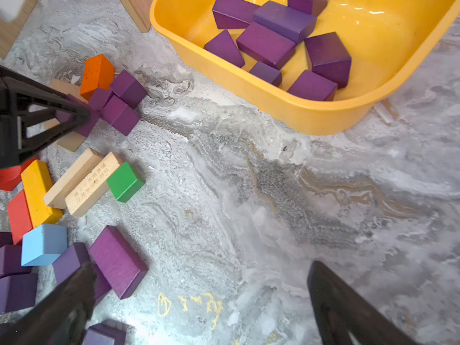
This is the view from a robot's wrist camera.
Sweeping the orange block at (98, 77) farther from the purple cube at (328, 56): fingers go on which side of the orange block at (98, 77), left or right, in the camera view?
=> right
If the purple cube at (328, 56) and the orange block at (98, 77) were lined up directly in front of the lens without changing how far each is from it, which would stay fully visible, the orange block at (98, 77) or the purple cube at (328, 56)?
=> the purple cube
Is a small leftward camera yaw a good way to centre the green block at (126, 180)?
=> yes
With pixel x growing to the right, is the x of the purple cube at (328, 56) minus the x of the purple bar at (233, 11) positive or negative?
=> positive
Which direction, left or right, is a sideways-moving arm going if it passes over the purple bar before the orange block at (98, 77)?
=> left
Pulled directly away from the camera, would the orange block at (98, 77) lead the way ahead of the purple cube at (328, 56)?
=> yes
